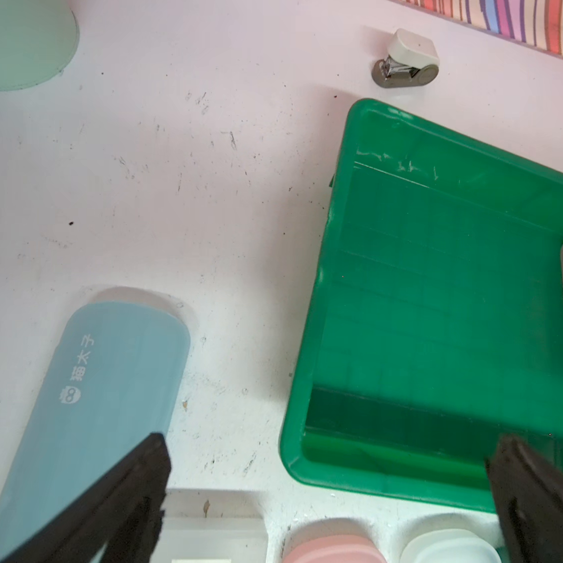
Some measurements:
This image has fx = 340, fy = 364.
| the blue case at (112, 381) camera depth | 20.9 centimeters |
| the blue case left-right offset from the jaws | 13.5 centimeters left |
